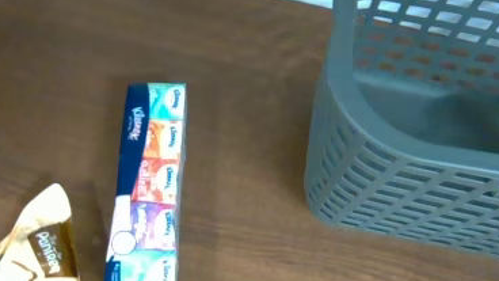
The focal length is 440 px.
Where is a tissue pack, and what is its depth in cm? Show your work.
Pixel: (143, 242)
Opposite edges: (117, 192), (179, 196)
Apparent size = √((179 - 117)² + (196 - 192)²) = 62 px
Actual size ≈ 6.9 cm
Depth = focal length · actual size / apparent size = 440 · 6.9 / 62 = 49.0 cm
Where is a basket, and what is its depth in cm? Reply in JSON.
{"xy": [491, 44], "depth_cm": 54.6}
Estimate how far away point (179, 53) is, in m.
0.64
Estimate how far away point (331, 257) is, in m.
0.54
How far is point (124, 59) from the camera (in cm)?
63.0
